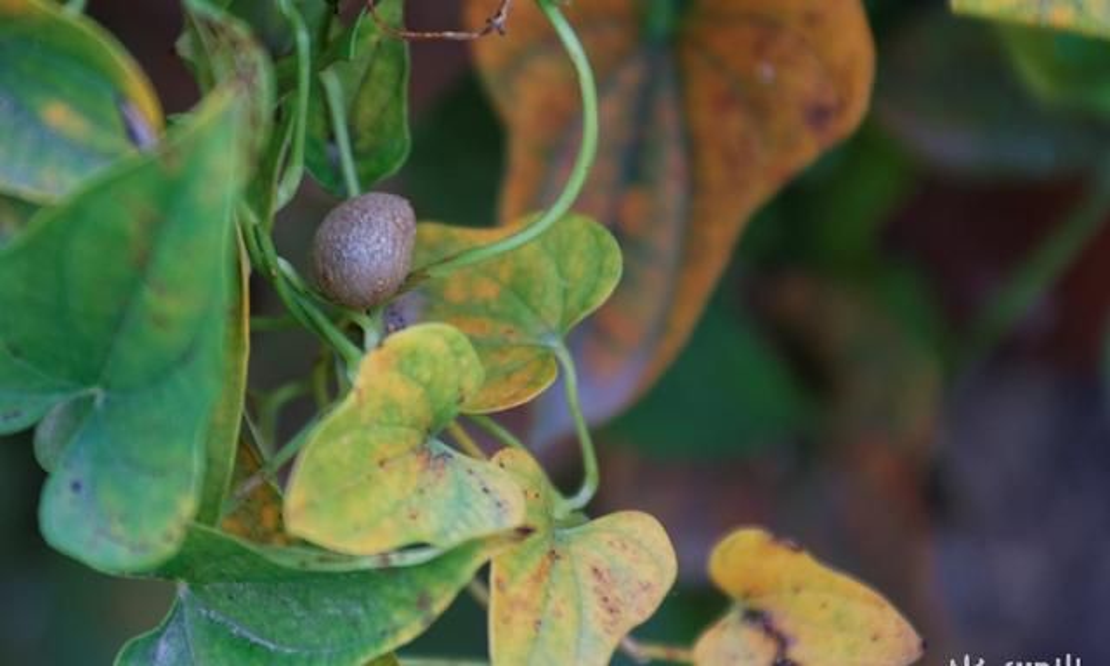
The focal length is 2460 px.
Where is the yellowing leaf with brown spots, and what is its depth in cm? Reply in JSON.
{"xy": [399, 457], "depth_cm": 29.0}
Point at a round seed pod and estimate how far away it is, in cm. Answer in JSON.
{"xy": [365, 250], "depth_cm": 30.2}
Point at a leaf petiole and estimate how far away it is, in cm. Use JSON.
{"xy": [581, 432], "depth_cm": 33.4}
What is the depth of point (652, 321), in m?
0.44
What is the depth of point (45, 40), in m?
0.28
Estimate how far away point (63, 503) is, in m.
0.27
